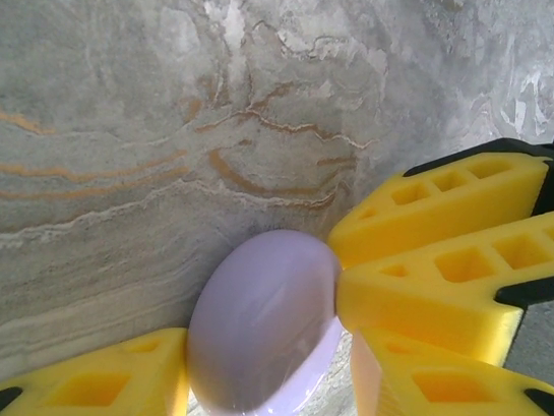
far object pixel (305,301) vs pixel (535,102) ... pixel (535,102)
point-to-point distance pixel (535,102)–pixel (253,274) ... 301 millimetres
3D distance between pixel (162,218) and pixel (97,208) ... 14 millimetres
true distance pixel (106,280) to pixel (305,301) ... 43 millimetres
